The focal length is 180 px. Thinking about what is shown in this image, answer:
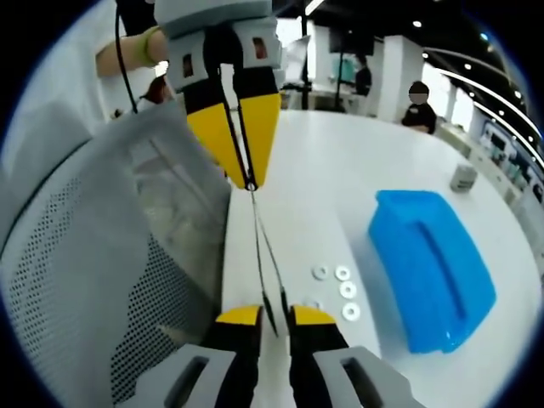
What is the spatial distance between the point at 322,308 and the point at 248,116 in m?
0.150

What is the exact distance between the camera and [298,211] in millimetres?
220

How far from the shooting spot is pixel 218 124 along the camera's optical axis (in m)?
0.077

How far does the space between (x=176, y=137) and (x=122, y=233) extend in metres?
0.130

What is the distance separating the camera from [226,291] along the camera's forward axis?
149 mm

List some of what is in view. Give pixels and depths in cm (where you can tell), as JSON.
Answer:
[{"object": "tweezers", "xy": [257, 246], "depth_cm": 18.0}, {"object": "blue container", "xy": [429, 263]}]

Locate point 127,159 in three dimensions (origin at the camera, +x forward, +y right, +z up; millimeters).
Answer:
(132, -150, 60)

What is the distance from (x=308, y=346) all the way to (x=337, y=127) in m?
0.562

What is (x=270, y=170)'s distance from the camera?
0.945ft

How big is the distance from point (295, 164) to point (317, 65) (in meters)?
4.071

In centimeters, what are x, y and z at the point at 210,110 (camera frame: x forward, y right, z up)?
(7.6, -3.3, 5.5)

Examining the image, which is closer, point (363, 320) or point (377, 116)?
point (363, 320)

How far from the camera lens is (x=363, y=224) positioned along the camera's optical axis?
0.203m

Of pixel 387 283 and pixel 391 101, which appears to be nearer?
pixel 387 283

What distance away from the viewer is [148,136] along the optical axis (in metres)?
0.150

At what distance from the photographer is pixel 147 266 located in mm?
146

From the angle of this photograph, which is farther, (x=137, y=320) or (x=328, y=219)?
(x=328, y=219)

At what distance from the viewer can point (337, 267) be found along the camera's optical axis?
16.4cm
